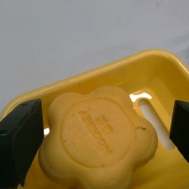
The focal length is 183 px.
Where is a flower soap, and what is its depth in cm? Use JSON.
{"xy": [98, 147], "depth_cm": 9.0}
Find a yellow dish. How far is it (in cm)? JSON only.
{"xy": [164, 75], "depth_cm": 13.6}
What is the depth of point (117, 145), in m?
0.090
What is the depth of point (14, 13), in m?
0.202
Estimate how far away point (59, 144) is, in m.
0.091
